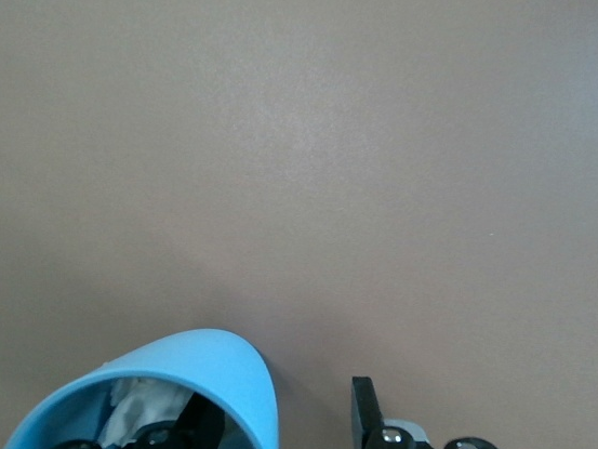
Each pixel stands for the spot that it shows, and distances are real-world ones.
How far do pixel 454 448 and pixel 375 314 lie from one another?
0.114m

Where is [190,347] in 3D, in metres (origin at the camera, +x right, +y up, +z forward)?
(-0.039, -0.044, 0.150)

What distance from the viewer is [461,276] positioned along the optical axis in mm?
217

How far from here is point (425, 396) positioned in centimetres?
21.6

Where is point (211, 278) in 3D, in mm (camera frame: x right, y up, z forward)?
(-45, -28, 219)

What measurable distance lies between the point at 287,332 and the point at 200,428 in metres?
0.092

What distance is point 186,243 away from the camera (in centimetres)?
21.9

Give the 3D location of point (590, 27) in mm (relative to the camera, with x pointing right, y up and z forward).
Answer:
(155, 105, 220)

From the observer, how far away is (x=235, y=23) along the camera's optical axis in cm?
22.2

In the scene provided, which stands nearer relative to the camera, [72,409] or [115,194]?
[72,409]

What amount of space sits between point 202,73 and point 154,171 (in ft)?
0.187

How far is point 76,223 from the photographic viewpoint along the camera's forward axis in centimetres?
22.0

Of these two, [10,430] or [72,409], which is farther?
[10,430]

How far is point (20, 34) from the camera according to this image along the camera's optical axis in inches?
8.75

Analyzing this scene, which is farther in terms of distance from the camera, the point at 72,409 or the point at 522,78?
the point at 522,78

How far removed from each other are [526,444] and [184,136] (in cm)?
24.3

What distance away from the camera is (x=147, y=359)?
0.405 ft

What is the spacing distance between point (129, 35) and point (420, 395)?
0.794ft

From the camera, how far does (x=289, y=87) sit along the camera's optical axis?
0.220 metres

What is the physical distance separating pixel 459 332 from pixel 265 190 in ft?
0.414

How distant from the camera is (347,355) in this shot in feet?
0.712
